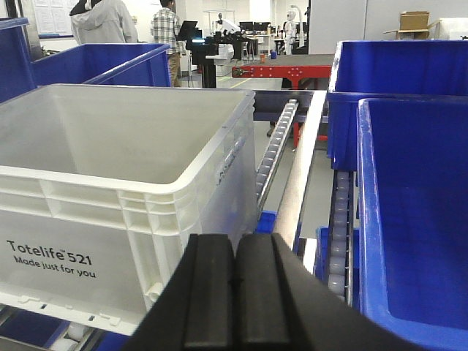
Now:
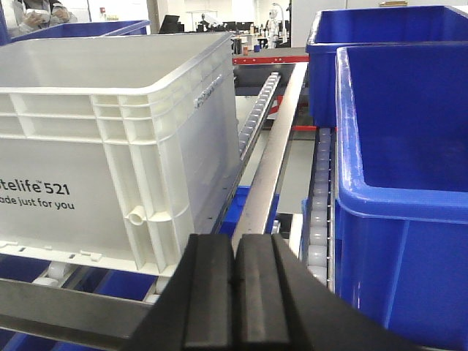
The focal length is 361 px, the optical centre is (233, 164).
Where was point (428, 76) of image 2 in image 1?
[451, 132]
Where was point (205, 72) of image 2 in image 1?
[228, 145]
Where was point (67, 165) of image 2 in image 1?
[91, 241]
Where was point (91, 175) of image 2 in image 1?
[113, 252]
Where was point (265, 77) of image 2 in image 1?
[283, 104]
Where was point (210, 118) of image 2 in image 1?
[231, 185]
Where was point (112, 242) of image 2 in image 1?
[130, 310]
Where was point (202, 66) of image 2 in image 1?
[225, 141]
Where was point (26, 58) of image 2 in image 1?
[51, 103]
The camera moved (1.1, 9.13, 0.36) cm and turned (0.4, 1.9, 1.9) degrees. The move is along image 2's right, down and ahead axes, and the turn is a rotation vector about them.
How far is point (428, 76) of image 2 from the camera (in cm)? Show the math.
In image 1: (451, 132)
Lens distortion: small
Corrected for the turn = (451, 132) rotated by (-0.4, -1.9, -1.9) degrees = (434, 128)
Parallax in y = 128 − 76 = 52 px
Pixels from centre = 128 − 164 = -36 px
Depth = (focal length × move down − pixels from centre × move ahead) / parallax = (361 × 9.13 − (-36) × 0.36) / 52 = (3295.93 − (-12.96)) / 52 = 3308.89 / 52 = 63.6 cm
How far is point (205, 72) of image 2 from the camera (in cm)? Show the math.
In image 1: (228, 145)
Lens distortion: small
Corrected for the turn = (228, 145) rotated by (-0.4, -1.9, -1.9) degrees = (215, 148)
Parallax in y = 148 − 72 = 76 px
Pixels from centre = 148 − 164 = -16 px
Depth = (focal length × move down − pixels from centre × move ahead) / parallax = (361 × 9.13 − (-16) × 0.36) / 76 = (3295.93 − (-5.76)) / 76 = 3301.69 / 76 = 43.4 cm
